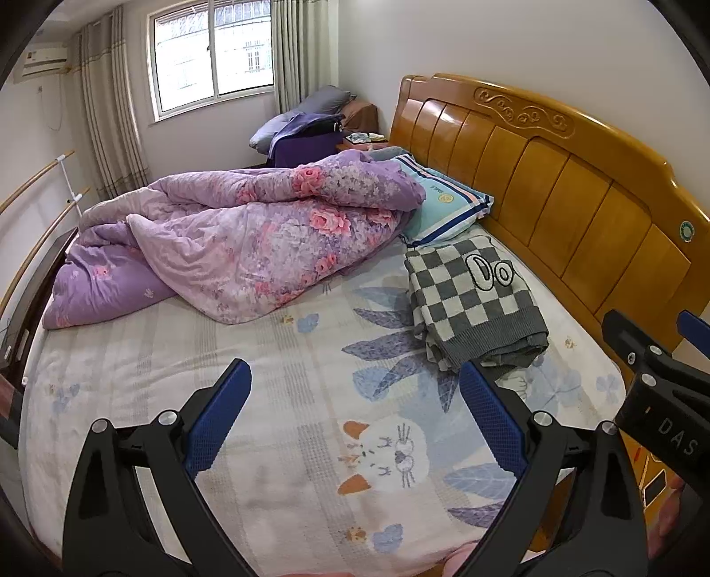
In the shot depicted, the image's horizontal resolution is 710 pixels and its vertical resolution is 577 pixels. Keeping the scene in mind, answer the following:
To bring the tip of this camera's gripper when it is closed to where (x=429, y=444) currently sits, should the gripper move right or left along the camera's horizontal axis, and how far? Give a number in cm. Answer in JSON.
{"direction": "right", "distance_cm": 14.7}

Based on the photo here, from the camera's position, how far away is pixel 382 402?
1.730 feet

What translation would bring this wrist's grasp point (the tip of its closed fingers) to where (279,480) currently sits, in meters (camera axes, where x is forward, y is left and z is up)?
(0.251, 0.134, -0.308)

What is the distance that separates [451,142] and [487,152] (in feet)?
0.717

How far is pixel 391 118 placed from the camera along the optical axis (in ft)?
5.321

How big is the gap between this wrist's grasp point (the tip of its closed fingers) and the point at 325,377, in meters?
0.471

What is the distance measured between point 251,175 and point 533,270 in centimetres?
105.1

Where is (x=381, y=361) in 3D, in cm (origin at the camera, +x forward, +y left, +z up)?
(60.0, -6.0, -16.9)

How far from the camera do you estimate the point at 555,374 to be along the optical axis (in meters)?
0.525

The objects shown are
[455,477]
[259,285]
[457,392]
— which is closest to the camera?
[455,477]

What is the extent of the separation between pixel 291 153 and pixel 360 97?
0.864 metres

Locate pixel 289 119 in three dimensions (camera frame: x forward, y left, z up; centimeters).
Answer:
(183.6, 52.1, 133.4)

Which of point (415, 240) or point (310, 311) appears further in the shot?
point (415, 240)

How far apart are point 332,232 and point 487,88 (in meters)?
0.852

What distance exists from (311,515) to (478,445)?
0.343 metres

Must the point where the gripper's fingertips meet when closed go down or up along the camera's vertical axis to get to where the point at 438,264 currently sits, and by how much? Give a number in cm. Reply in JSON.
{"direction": "up", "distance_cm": 8.8}

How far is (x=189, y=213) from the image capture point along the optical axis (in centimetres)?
98.4

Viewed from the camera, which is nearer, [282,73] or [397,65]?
[397,65]

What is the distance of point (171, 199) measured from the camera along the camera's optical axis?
3.318ft

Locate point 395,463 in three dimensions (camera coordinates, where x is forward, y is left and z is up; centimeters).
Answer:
(43.6, -7.6, -33.5)

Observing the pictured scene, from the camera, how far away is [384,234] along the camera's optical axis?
0.804 m

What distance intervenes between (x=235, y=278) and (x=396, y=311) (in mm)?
440

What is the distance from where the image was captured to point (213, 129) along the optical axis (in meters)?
2.203

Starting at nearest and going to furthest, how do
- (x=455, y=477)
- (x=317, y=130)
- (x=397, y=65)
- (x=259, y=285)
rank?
(x=455, y=477) → (x=259, y=285) → (x=397, y=65) → (x=317, y=130)

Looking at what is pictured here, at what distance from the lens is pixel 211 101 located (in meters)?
1.975

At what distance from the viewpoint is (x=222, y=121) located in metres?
2.182
